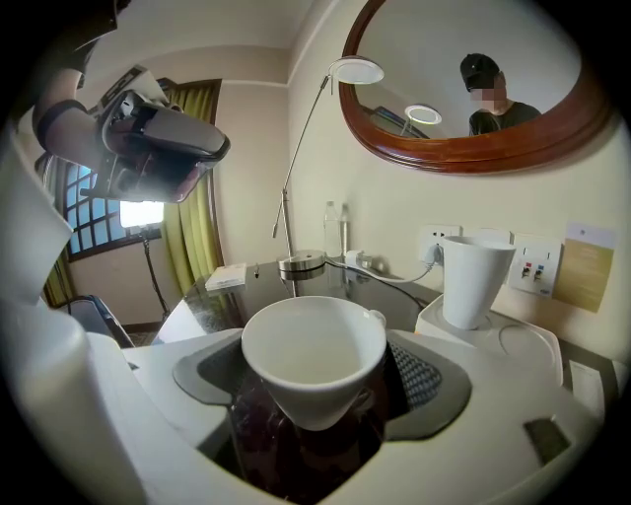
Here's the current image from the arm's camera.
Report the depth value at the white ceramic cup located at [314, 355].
102 millimeters
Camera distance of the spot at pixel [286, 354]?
99 millimeters
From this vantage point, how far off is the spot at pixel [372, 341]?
92 millimeters
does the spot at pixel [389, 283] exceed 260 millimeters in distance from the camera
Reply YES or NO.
YES
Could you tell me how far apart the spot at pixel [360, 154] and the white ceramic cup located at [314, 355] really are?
552 millimeters
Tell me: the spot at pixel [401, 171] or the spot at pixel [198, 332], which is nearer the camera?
the spot at pixel [198, 332]
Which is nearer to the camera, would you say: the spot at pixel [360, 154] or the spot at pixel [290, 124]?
the spot at pixel [360, 154]
